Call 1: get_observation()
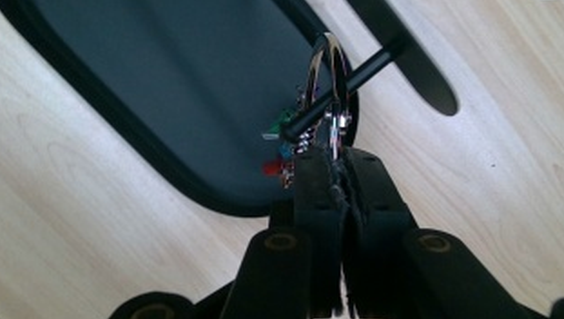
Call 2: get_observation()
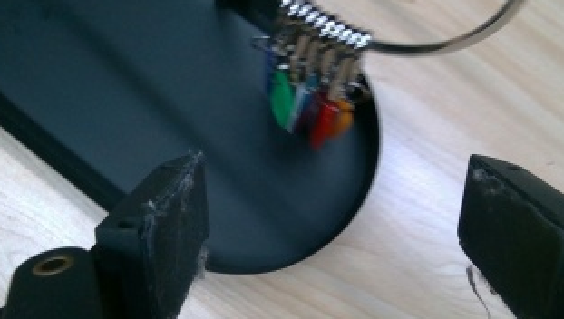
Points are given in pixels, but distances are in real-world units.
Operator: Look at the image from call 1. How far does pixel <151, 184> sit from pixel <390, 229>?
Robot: 265 mm
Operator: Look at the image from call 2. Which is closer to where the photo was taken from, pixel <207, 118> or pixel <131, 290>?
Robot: pixel <131, 290>
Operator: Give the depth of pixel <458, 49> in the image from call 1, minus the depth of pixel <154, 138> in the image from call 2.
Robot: 56 mm
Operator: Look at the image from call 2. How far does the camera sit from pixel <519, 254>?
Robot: 76 mm
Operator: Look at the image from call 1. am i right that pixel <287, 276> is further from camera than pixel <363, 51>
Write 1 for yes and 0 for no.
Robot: 0
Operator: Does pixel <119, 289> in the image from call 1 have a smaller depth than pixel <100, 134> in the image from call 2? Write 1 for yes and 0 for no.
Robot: 0
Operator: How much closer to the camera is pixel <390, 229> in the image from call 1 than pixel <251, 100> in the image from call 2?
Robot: 173 mm
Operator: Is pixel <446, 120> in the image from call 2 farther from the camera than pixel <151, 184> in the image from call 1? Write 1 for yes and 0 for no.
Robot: 0
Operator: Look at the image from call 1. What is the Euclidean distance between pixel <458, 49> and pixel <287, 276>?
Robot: 292 mm
